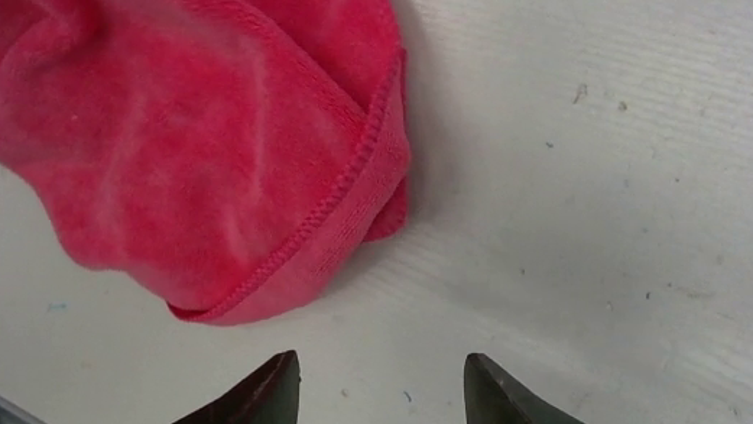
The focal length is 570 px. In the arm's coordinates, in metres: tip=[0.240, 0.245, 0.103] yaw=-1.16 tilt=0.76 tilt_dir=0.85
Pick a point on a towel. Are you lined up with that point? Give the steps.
Towel: pixel (195, 102)
Going straight down, the gripper lands at: (468, 299)
Gap right in the image ~ -0.102 m
Gap up in the image ~ 0.078 m
Image right, in the arm's axes = (cos(yaw), sin(yaw)) = (cos(-1.16), sin(-1.16)) = (0.399, -0.917)
Image up, in the arm's axes = (-sin(yaw), cos(yaw)) = (0.917, 0.399)
Move = gap right * image right + gap up * image up = -0.102 * (0.399, -0.917) + 0.078 * (0.917, 0.399) = (0.031, 0.125) m
Target = tip + move = (0.240, 0.245) + (0.031, 0.125) = (0.271, 0.370) m
Distance to move = sqrt(0.031**2 + 0.125**2) = 0.129 m
Lined up (within 0.02 m)? 0.129 >= 0.02, so no
